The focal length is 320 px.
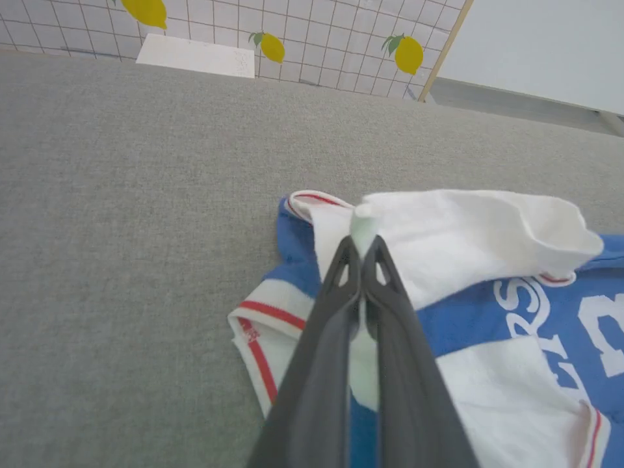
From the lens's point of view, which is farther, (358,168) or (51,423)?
(358,168)

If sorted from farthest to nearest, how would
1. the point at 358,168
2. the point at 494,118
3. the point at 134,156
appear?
the point at 494,118
the point at 358,168
the point at 134,156

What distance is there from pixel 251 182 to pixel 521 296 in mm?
184

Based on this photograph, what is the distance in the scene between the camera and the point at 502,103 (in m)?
1.030

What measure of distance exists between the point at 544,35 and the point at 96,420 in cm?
124.4

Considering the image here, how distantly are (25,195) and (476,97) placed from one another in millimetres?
1168

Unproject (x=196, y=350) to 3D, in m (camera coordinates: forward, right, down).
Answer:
(0.149, -0.051, 0.051)

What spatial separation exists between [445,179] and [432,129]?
7.1cm

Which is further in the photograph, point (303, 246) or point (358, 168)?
point (358, 168)

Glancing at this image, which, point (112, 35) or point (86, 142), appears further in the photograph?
point (112, 35)

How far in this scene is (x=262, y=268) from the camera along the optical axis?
17.7 centimetres

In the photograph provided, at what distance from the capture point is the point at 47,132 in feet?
0.683

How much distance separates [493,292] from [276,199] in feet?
0.475

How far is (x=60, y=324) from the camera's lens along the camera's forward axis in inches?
5.81

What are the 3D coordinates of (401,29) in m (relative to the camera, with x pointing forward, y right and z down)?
(0.657, 0.191, -0.443)

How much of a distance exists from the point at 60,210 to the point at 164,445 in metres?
0.129

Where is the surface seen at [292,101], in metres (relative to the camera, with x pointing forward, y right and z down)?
(0.271, -0.016, -0.113)

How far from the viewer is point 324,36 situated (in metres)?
0.663

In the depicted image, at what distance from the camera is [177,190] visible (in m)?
0.196

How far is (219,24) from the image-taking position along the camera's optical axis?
631 mm

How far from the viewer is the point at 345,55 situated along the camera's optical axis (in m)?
0.699

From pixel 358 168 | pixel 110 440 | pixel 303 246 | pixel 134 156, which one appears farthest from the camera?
pixel 358 168

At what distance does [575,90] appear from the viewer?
1.014 m
